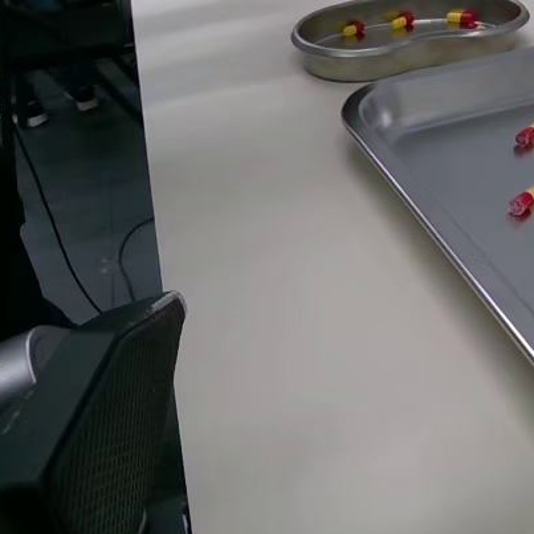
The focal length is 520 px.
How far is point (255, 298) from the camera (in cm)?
21.8
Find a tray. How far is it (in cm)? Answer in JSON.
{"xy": [384, 53], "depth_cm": 35.6}
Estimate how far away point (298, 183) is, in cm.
28.0
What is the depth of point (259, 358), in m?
0.194
